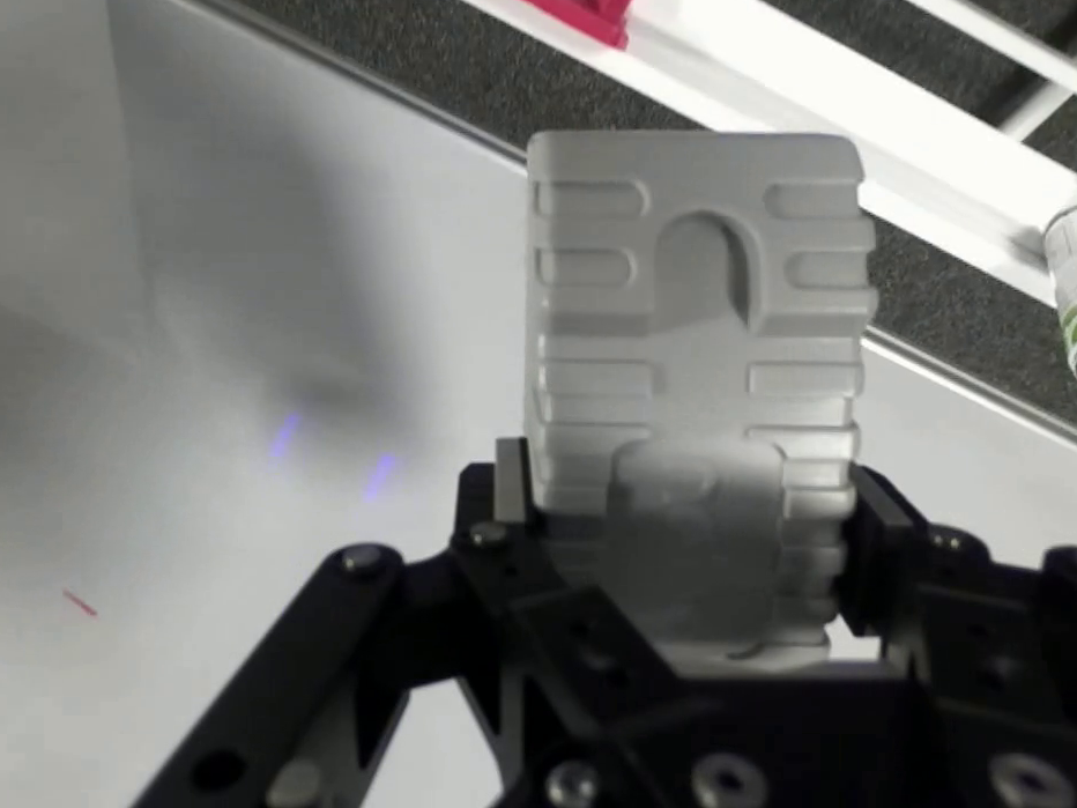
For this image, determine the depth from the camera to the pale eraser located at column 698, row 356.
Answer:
13 centimetres
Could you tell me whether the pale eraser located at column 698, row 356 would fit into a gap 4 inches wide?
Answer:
Yep
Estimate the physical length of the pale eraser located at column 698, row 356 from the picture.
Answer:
9 centimetres
